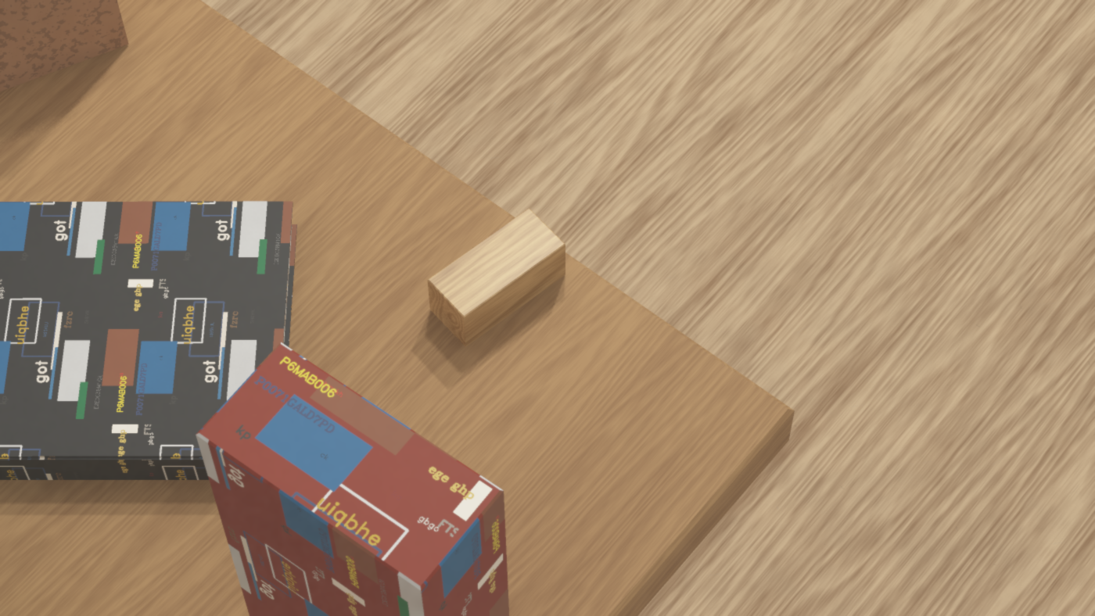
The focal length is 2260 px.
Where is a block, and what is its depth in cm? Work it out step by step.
Position in the image: (497, 277)
Opposite edges: (439, 318), (554, 234)
Size in the image = sqrt((554 - 439)**2 + (318 - 234)**2) = 142 px
Actual size ~ 5.8 cm
Depth = focal length * actual size / size in the image = 2260 * 5.8 / 142 = 92.3 cm
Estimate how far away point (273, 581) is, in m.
0.77
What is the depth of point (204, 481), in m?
0.89
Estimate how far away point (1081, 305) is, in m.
1.85
